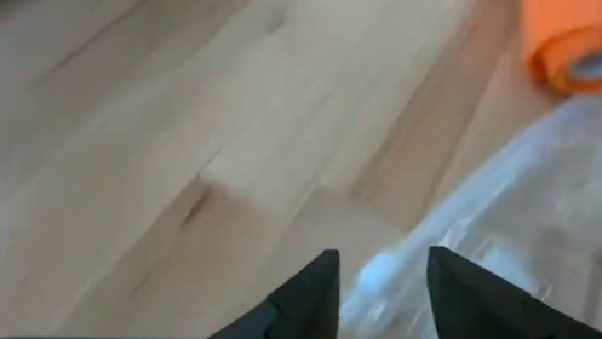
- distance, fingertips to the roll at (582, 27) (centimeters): 14.5
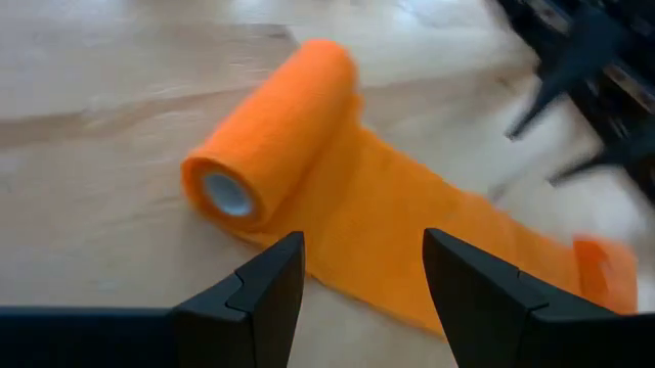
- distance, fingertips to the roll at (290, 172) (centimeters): 4.0
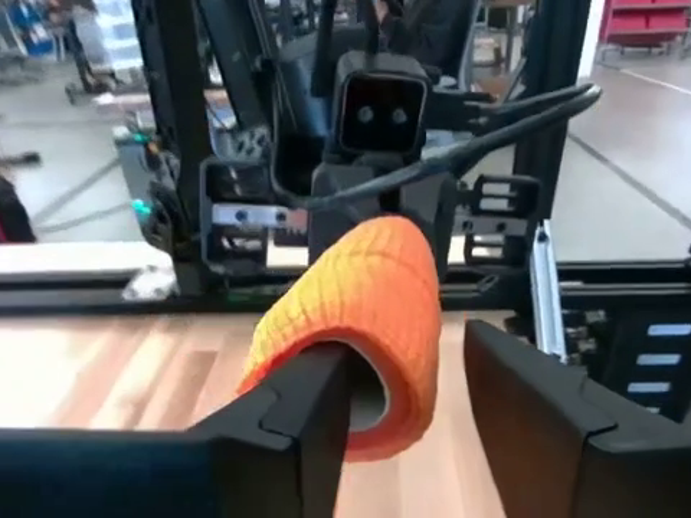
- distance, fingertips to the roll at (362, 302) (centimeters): 1.6
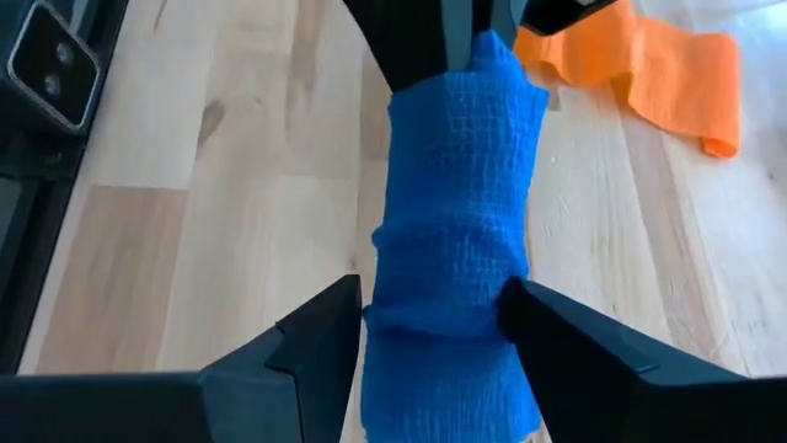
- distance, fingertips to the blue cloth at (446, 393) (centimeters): 2.7
